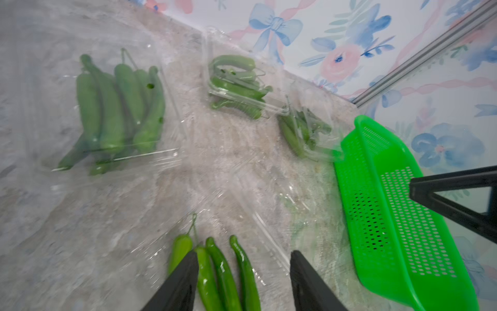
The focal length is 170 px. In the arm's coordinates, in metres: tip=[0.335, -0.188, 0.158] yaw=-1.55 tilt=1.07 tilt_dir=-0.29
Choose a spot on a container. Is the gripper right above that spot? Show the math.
Container: at (52, 46)
Where the gripper would land: (185, 262)
Gap right in the picture: about -0.208 m
Gap up in the picture: about 0.227 m
Picture right, in the arm's axes = (cos(yaw), sin(yaw)) = (cos(-1.55), sin(-1.55)) = (0.021, -1.000)
Picture up, in the arm's axes = (-sin(yaw), cos(yaw)) = (1.000, 0.021)
Move = gap right * picture right + gap up * picture up = -0.208 * (0.021, -1.000) + 0.227 * (1.000, 0.021) = (0.223, 0.213) m
Target = tip + move = (0.335, -0.188) + (0.223, 0.213) = (0.558, 0.025) m
Distance to move = sqrt(0.223^2 + 0.213^2) = 0.308 m
Lined up (within 0.02 m)? 0.308 >= 0.02, so no
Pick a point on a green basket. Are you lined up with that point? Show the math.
Green basket: at (378, 201)
Where the gripper would land: (185, 262)
Gap right in the picture: about 0.300 m
Gap up in the picture: about 0.087 m
Picture right, in the arm's axes = (cos(yaw), sin(yaw)) = (cos(-1.55), sin(-1.55)) = (0.021, -1.000)
Picture up, in the arm's axes = (-sin(yaw), cos(yaw)) = (1.000, 0.021)
Move = gap right * picture right + gap up * picture up = 0.300 * (0.021, -1.000) + 0.087 * (1.000, 0.021) = (0.093, -0.298) m
Target = tip + move = (0.335, -0.188) + (0.093, -0.298) = (0.428, -0.486) m
Distance to move = sqrt(0.093^2 + (-0.298)^2) = 0.312 m
Lined up (within 0.02 m)? 0.312 >= 0.02, so no
